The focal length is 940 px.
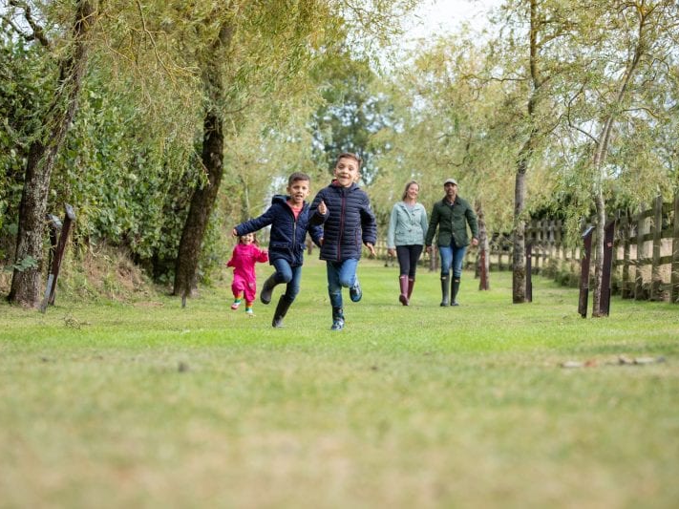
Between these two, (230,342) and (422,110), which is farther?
(422,110)

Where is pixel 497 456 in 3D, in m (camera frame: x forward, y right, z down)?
(3.48, 0.58, 0.75)

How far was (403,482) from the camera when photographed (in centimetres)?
317

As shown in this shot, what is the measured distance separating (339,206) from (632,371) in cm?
528

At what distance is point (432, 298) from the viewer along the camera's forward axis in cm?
1878

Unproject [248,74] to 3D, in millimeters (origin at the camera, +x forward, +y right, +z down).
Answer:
(12960, -1255, -2484)

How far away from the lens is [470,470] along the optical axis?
331 cm

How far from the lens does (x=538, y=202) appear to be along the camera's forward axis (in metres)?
15.6

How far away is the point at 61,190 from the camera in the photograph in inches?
541

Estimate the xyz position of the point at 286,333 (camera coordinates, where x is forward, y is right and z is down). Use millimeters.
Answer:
(8942, -501, 757)

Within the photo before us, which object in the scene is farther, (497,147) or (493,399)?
(497,147)

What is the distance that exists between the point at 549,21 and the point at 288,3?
13.2 ft

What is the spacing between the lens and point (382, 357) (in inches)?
264

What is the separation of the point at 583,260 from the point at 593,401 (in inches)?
299

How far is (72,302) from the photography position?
45.6 ft

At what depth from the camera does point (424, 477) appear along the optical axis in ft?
10.6

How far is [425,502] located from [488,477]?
35 centimetres

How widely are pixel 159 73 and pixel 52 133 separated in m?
1.62

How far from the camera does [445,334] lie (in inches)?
350

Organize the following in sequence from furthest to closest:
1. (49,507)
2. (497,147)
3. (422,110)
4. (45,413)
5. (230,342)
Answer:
(422,110) → (497,147) → (230,342) → (45,413) → (49,507)

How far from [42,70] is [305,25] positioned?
140 inches

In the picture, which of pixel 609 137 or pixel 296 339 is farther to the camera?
pixel 609 137

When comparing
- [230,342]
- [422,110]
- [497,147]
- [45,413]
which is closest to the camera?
[45,413]
